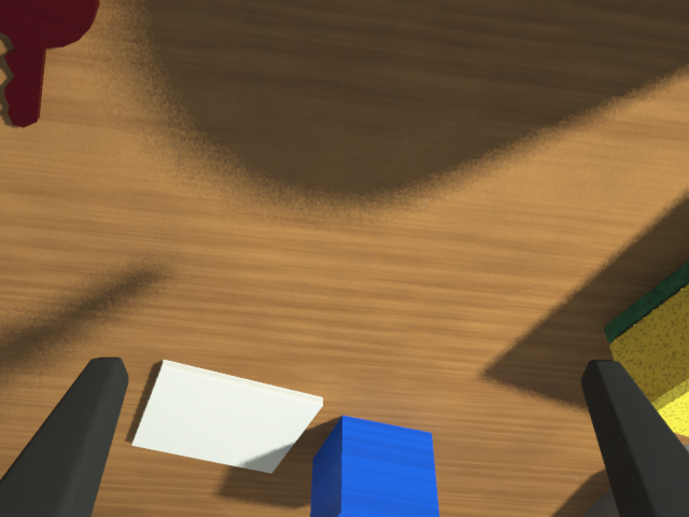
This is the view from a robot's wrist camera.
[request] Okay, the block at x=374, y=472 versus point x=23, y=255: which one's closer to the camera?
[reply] point x=23, y=255
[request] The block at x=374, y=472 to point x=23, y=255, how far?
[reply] about 145 millimetres
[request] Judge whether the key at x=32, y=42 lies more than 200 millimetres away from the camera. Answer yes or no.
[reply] no
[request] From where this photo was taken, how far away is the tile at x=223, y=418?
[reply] about 253 millimetres
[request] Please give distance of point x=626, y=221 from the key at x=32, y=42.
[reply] about 157 millimetres
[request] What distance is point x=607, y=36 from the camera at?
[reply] about 142 millimetres
